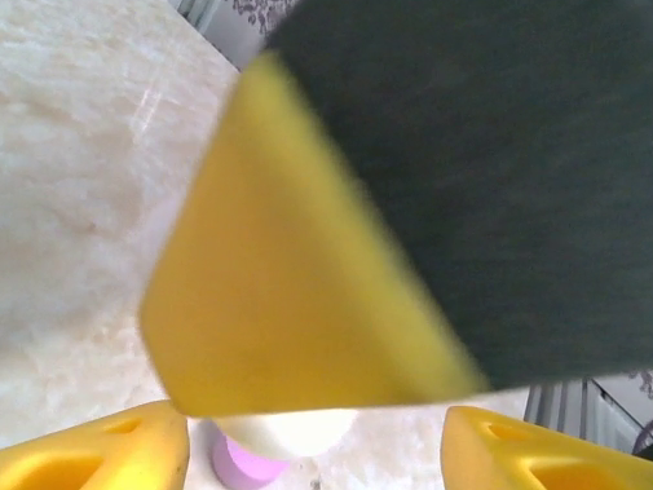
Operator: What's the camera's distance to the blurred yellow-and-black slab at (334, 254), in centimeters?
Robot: 4.3 centimeters
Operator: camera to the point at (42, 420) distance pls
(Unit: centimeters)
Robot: 24.7 centimeters
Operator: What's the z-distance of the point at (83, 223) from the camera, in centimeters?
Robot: 35.0 centimeters
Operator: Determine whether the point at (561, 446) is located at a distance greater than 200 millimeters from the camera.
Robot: no
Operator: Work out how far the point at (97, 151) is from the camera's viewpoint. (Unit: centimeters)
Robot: 41.1 centimeters
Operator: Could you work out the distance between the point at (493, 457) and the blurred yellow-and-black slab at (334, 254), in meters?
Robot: 0.047 meters
